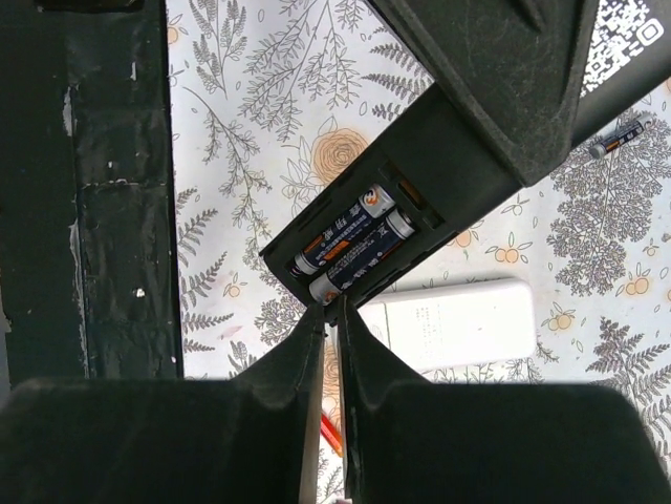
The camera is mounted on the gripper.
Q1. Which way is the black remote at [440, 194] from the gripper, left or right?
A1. right

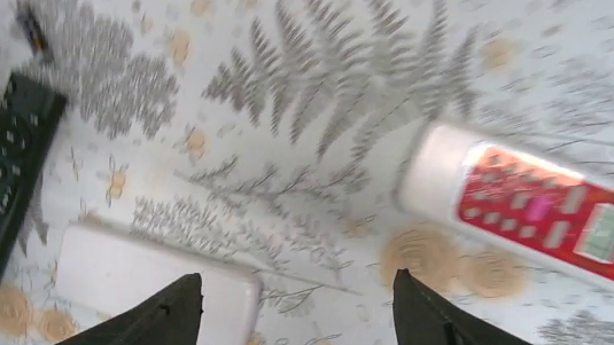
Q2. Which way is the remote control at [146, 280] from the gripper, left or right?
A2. left

